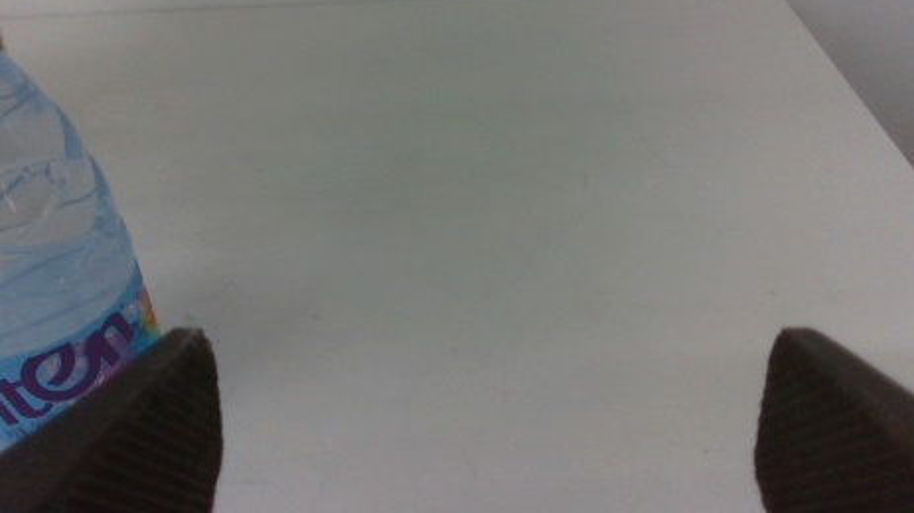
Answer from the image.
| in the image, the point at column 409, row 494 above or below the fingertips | below |
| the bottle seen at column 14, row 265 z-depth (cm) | 25 |
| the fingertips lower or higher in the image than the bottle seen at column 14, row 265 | lower |
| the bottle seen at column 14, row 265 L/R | left |
